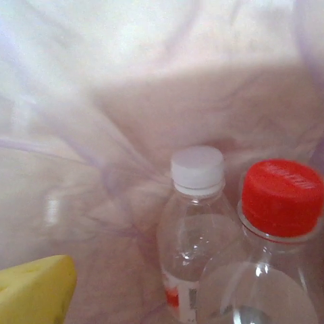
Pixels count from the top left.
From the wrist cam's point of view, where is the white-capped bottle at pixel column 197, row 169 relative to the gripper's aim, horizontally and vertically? That's 3 mm to the left and 8 mm up.
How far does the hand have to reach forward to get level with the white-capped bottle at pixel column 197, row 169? 61 mm along the approach axis.
